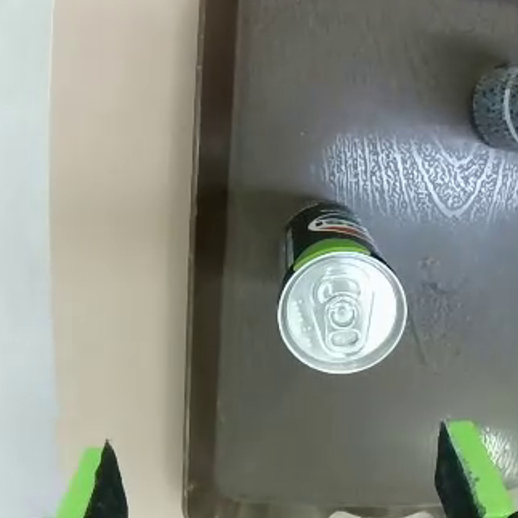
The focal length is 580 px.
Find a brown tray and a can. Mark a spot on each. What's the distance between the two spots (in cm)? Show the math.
Brown tray: pixel (340, 63), depth ≈ 31.5 cm
Can: pixel (340, 297), depth ≈ 23.5 cm
Difference across the image ≈ 13.3 cm
Depth difference = 31.5 − 23.5 = 8.0 cm
Straight-line distance = √(difference across the image² + depth difference²) = √(13.3² + 8.0²) = 15.5 cm
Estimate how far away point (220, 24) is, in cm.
30.5
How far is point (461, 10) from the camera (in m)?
0.303
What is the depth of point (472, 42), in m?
0.309
